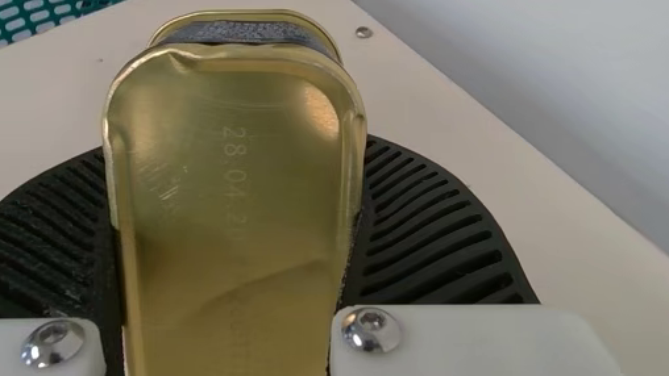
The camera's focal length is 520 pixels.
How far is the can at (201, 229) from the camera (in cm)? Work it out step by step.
True size ≈ 4.3 cm
Endpoints: (116, 229), (352, 229)
Size in pixels = 352 - 116 = 236 px
Distance = focal length × true size / size in pixels = 520 × 4.3 / 236 = 9.5 cm
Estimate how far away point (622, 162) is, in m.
0.35
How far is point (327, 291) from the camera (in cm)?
9.8
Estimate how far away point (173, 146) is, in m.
0.09
